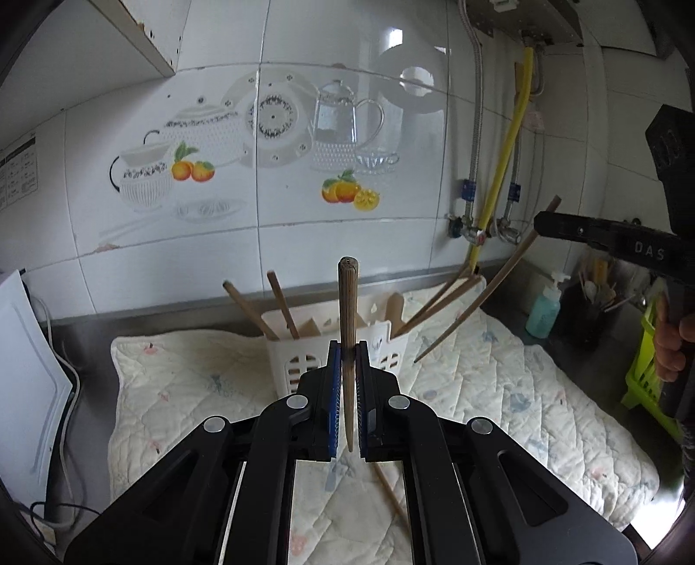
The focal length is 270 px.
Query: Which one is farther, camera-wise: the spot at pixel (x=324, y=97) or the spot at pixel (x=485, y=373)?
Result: the spot at pixel (x=485, y=373)
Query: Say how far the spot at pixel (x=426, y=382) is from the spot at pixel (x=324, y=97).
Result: 0.473 m
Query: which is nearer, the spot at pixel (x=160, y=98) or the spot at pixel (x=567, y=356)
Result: the spot at pixel (x=160, y=98)
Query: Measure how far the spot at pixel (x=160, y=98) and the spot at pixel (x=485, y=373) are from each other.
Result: 0.679 m
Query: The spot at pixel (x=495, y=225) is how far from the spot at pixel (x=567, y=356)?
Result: 0.354 m
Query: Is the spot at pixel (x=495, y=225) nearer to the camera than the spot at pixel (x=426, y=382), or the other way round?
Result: the spot at pixel (x=426, y=382)
